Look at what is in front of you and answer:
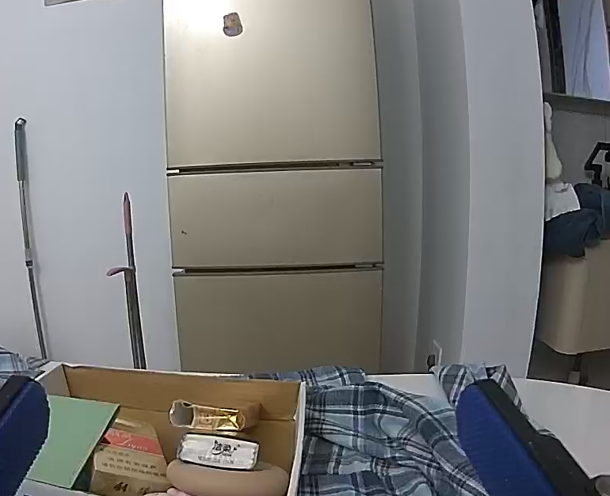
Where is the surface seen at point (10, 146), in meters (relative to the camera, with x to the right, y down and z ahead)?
(-1.118, -0.390, 1.593)

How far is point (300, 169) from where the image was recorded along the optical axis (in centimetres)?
114.9

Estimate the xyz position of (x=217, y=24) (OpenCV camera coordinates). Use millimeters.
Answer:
(-203, -545, 1084)

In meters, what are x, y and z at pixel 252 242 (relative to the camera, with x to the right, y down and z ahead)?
(-0.127, -0.012, 1.176)

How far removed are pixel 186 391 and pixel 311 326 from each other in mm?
797

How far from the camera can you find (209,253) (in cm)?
117.7

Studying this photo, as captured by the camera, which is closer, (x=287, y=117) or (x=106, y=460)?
(x=106, y=460)

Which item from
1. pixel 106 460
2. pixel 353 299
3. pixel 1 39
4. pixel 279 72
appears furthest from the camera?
pixel 1 39

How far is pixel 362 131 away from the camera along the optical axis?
1.138 metres

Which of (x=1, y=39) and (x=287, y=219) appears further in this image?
(x=1, y=39)

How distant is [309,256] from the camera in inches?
46.62

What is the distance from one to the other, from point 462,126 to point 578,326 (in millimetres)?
698

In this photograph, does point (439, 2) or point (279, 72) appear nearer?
point (279, 72)

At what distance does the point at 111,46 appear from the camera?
1.552 meters

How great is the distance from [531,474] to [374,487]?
0.915 ft

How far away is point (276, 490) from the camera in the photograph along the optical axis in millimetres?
279

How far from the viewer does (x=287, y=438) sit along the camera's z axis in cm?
39.3

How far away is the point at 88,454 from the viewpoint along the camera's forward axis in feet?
0.917

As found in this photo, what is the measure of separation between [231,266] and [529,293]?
843mm

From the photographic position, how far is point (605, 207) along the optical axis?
1212mm

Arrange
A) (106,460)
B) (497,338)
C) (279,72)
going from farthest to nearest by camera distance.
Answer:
(497,338), (279,72), (106,460)

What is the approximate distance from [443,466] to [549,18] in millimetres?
1952

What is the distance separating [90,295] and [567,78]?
2.096 m
